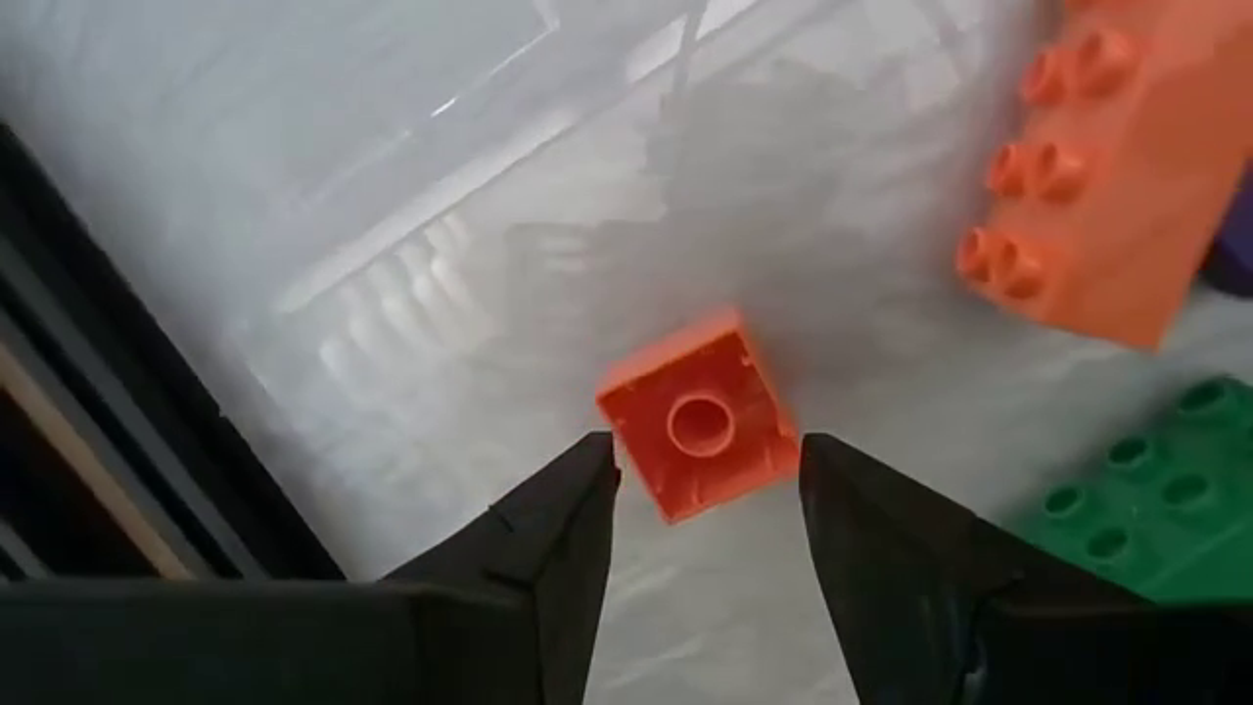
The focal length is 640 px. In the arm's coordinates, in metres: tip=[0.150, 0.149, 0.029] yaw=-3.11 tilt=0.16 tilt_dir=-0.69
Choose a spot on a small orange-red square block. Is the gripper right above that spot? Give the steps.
Small orange-red square block: at (697, 416)
Where the gripper would land: (693, 439)
Error right in the picture ≈ 0.000 m
Error up in the picture ≈ 0.004 m
Picture right, in the arm's axes = (cos(yaw), sin(yaw)) = (cos(-3.11), sin(-3.11)) = (-1.000, -0.032)
Picture up, in the arm's axes = (-sin(yaw), cos(yaw)) = (0.032, -1.000)
Move = error right × picture right + error up × picture up = 0.000 × (-1.000, -0.032) + 0.004 × (0.032, -1.000) = (0.000, -0.004) m
Goal = tip + move = (0.150, 0.149) + (0.000, -0.004) = (0.150, 0.145) m
Length of the move = √(0.000² + (-0.004)²) = 0.004 m
Lined up (within 0.02 m)? 0.004 < 0.02, so yes
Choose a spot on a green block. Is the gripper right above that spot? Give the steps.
Green block: at (1156, 512)
Where the gripper would land: (693, 439)
Error right in the picture ≈ 0.088 m
Error up in the picture ≈ -0.012 m
Picture right, in the arm's axes = (cos(yaw), sin(yaw)) = (cos(-3.11), sin(-3.11)) = (-1.000, -0.032)
Picture up, in the arm's axes = (-sin(yaw), cos(yaw)) = (0.032, -1.000)
Move = error right × picture right + error up × picture up = 0.088 × (-1.000, -0.032) + (-0.012) × (0.032, -1.000) = (-0.088, 0.009) m
Goal = tip + move = (0.150, 0.149) + (-0.088, 0.009) = (0.062, 0.158) m
Length of the move = √((-0.088)² + 0.009²) = 0.088 m
Lined up (within 0.02 m)? 0.088 ≥ 0.02, so no
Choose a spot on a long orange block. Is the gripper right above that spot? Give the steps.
Long orange block: at (1116, 177)
Where the gripper would land: (693, 439)
Error right in the picture ≈ 0.065 m
Error up in the picture ≈ 0.049 m
Picture right, in the arm's axes = (cos(yaw), sin(yaw)) = (cos(-3.11), sin(-3.11)) = (-1.000, -0.032)
Picture up, in the arm's axes = (-sin(yaw), cos(yaw)) = (0.032, -1.000)
Move = error right × picture right + error up × picture up = 0.065 × (-1.000, -0.032) + 0.049 × (0.032, -1.000) = (-0.063, -0.051) m
Goal = tip + move = (0.150, 0.149) + (-0.063, -0.051) = (0.087, 0.098) m
Length of the move = √((-0.063)² + (-0.051)²) = 0.081 m
Lined up (within 0.02 m)? 0.081 ≥ 0.02, so no
